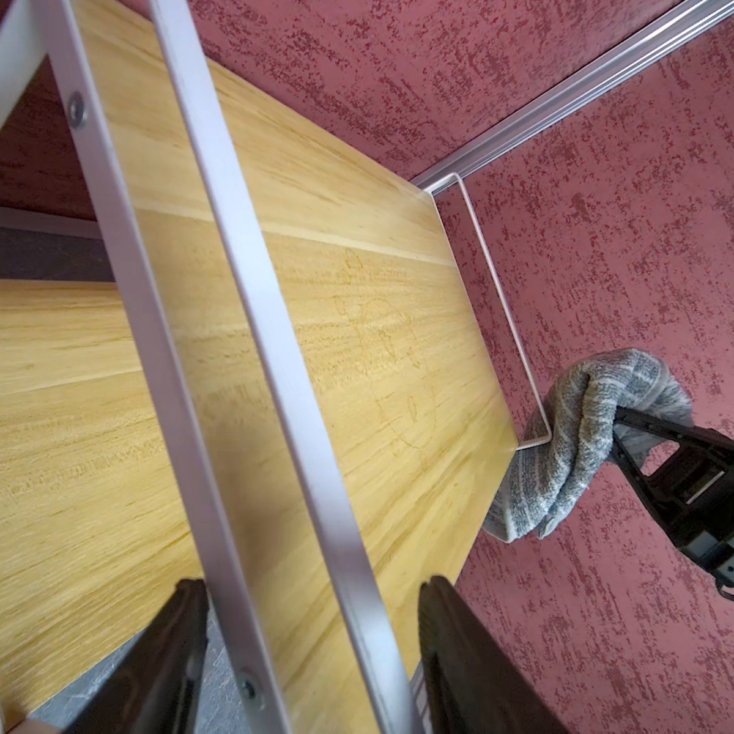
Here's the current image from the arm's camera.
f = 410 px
To grab the cloth at pixel column 569, row 445, do I steer left or right? Right.
Depth of the cloth at pixel column 569, row 445 from the viewer? Roughly is fine. Don't use digits. Twenty-nine centimetres.
